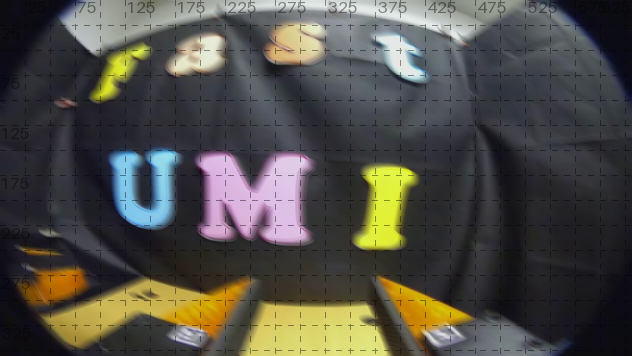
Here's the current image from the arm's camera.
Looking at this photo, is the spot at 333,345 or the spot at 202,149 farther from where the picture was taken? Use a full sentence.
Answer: Of the two, the spot at 333,345 and the spot at 202,149, the farther is the spot at 202,149.
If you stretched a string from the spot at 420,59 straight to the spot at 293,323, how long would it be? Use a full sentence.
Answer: Taking depth into account, the spot at 420,59 and the spot at 293,323 are 119.0 cm apart.
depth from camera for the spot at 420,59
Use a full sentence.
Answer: The estimated depth of the spot at 420,59 from the camera is 71.8 cm.
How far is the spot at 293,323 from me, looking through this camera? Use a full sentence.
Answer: In this image, the depth of the spot at 293,323 is roughly 55.1 cm.
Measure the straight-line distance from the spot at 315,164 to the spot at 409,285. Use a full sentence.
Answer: A straight line from the spot at 315,164 to the spot at 409,285 would be 58.2 cm long.
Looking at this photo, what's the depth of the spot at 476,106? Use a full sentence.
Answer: The range from the camera to the spot at 476,106 is 71.9 cm.
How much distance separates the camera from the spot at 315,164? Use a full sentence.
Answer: Looking through the camera, the spot at 315,164 is about 65.4 cm away.
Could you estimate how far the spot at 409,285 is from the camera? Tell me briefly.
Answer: The scene depth at the spot at 409,285 is 65.8 cm.
